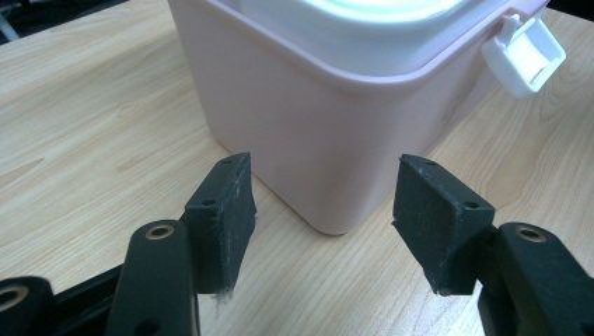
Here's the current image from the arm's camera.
[request] Does the gap between the lens and the surface at [301, 193] exceed 240 millimeters?
[reply] nope
[request] What's the distance to the surface at [129, 189] from the camera position (millimeters)? Leave out the unit.
[reply] 221
[request] Of the two, the surface at [561, 290] and the surface at [268, 200], which is closest to the camera?
[reply] surface at [561, 290]
[request] distance camera the surface at [381, 153]
Answer in millimeters. Leave out the unit.
[reply] 137
[request] Can you tell how far the surface at [409, 214] is from the camera (millimeters)? Leave out the unit.
[reply] 96
[request] what is distance of the surface at [188, 185] to the camera
Answer in millimeters. Leave out the unit.
[reply] 224
[request] how far apart the surface at [268, 200] and the surface at [188, 185]
Answer in millimeters. Leave out the unit.
[reply] 61
